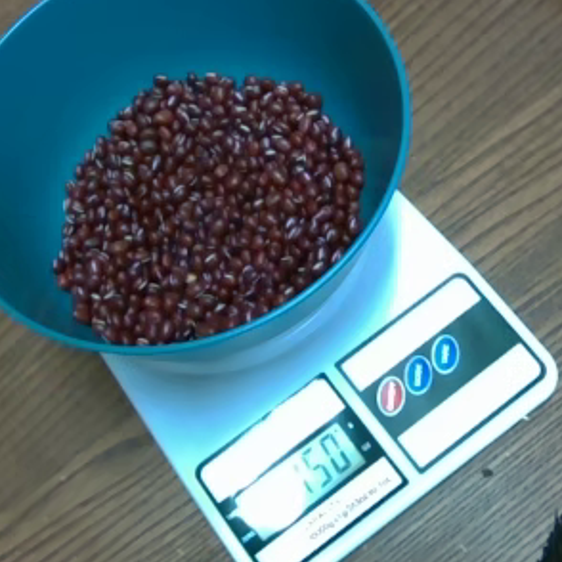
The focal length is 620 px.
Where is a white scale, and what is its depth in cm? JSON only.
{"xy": [312, 434], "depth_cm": 25.5}
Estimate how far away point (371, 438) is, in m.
0.252
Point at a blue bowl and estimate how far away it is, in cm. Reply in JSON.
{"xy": [127, 27], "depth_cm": 26.2}
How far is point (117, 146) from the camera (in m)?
0.278
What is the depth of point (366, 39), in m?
0.226
